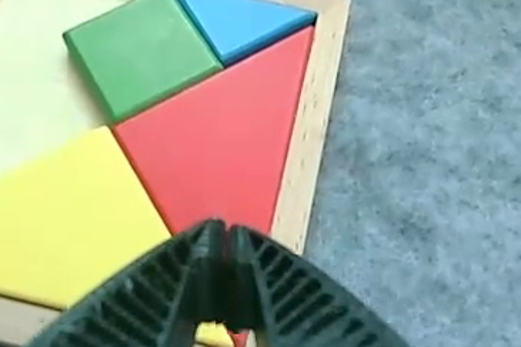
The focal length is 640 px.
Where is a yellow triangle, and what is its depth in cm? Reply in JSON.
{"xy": [44, 232], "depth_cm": 16.2}
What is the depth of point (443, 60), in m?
0.203
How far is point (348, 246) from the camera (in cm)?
17.4
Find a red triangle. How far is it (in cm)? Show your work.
Location: (207, 152)
Edge pixels: (211, 75), (276, 201)
Span in pixels = √((276 - 211)² + (201 - 75)²) = 142 px
Physical span ≈ 4.1 cm
Distance = focal length × physical span / span in pixels = 640 × 4.1 / 142 = 18.5 cm
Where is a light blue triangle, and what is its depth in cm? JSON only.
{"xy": [239, 24], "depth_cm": 19.4}
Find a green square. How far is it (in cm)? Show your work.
Location: (137, 53)
Edge pixels: (85, 81), (192, 24)
Span in pixels = √((192 - 85)² + (81 - 24)²) = 121 px
Physical span ≈ 3.5 cm
Distance = focal length × physical span / span in pixels = 640 × 3.5 / 121 = 18.5 cm
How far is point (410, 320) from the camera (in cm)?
16.6
